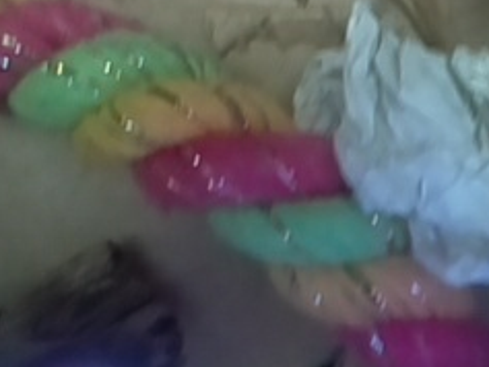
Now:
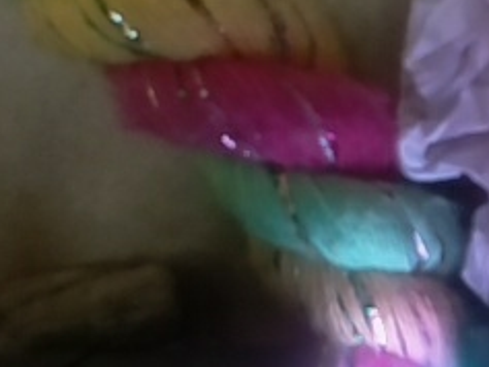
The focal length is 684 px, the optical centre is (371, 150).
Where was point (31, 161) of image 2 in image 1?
[52, 246]
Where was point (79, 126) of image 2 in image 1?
[79, 216]
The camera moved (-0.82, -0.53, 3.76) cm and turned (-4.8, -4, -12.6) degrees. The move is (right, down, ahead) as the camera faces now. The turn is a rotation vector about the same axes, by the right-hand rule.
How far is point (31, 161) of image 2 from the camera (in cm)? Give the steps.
Match in image 1: (52, 246)
Lens distortion: too large to triangulate
Depth by eye ≈ 6.5 cm
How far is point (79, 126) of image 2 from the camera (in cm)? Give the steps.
Match in image 1: (79, 216)
Lens distortion: small
Without the rotation = (79, 216) rotated by (4.8, 4, 12.6) degrees = (133, 100)
Disparity in x = 133 − 79 = 54 px
Pixels from centre = 133 − 371 = -238 px
Depth = (focal length × move right − pixels from centre × move ahead) ÷ disparity = (684 × (-0.82) − (-238) × 3.76) ÷ 54 = (-560.88 − (-894.88)) ÷ 54 = 334 ÷ 54 = 6.2 cm
